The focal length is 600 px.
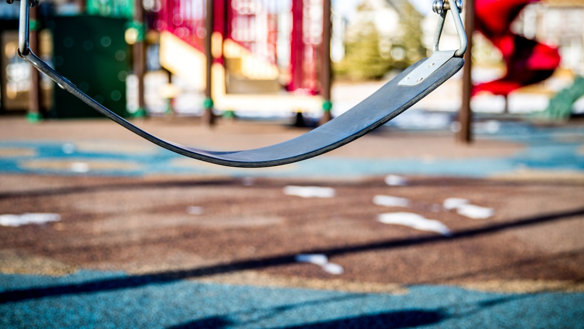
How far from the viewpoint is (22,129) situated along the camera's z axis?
8.31m

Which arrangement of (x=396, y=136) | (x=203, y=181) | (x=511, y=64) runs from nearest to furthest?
1. (x=203, y=181)
2. (x=396, y=136)
3. (x=511, y=64)

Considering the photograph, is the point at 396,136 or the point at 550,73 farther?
the point at 550,73

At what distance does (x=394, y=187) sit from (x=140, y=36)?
5803 mm

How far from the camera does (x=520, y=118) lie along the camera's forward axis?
11.5 m

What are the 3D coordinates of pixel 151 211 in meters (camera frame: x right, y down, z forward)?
(-0.93, 0.31, 3.95)

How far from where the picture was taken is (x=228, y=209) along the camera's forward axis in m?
4.08

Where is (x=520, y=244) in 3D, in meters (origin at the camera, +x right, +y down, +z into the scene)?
(1.27, 0.45, 3.39)

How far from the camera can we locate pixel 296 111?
8.64 meters

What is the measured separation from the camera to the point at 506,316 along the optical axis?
241 cm

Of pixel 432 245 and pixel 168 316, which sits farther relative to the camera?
pixel 432 245

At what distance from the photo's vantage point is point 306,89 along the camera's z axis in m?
8.47

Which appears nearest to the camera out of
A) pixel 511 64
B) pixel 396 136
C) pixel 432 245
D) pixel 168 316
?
pixel 168 316

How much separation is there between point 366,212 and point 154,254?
1.59 metres

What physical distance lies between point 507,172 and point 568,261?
2.63m

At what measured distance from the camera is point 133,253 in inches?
121

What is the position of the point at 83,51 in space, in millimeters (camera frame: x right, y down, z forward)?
(-3191, -1718, 8998)

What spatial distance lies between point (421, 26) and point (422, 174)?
31121mm

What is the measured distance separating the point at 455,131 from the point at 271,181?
483 cm

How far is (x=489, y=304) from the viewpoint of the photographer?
253 centimetres

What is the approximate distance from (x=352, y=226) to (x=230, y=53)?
5.98 metres

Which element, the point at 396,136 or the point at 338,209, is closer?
the point at 338,209

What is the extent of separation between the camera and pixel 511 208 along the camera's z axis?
4.25m
